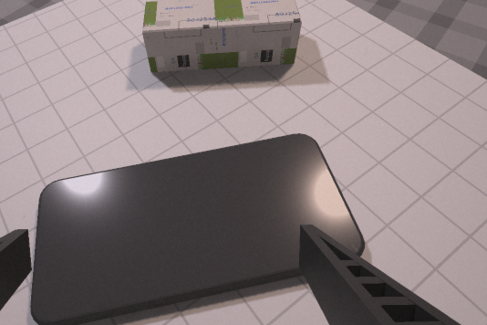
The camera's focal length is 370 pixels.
Query: left or right of the jaws: the box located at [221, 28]
Result: Going by the photo, right.
Query: How far must the fingertips go to be at the phone? Roughly is fine.
Result: Approximately 48 mm.
Query: sideways offset pixel [163, 286] vs gripper
Roughly is fine.
Result: Just about 3 mm left.
